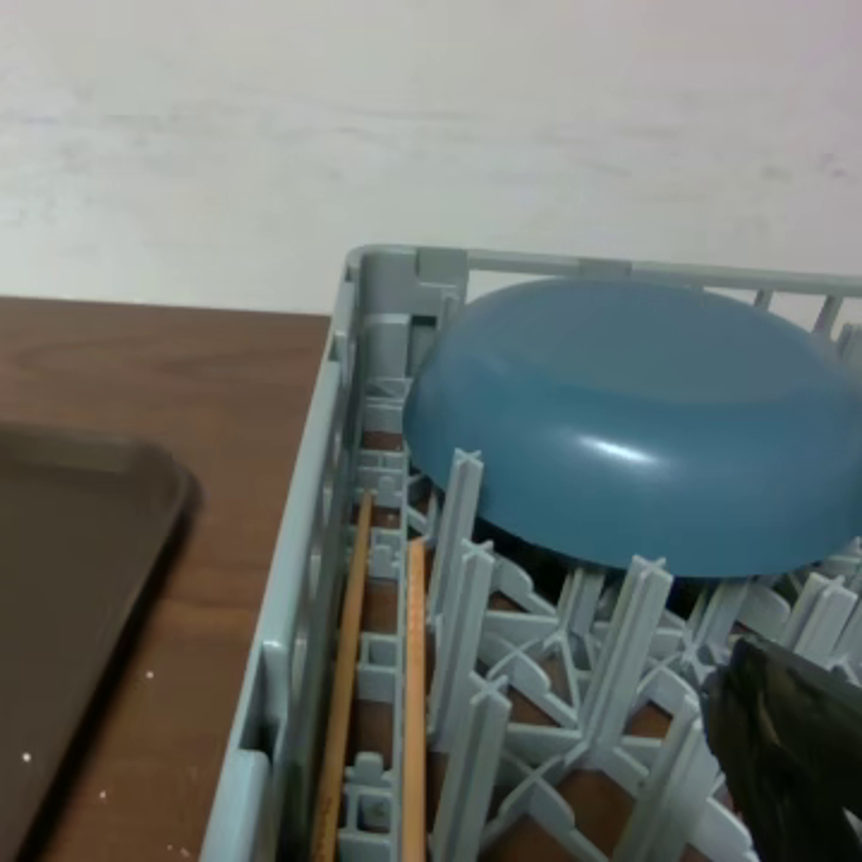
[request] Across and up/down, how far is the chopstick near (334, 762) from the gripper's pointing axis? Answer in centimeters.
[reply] Right 0.4 cm, then down 13.2 cm.
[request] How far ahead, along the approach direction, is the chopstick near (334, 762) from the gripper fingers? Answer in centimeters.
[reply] 11.2 cm.
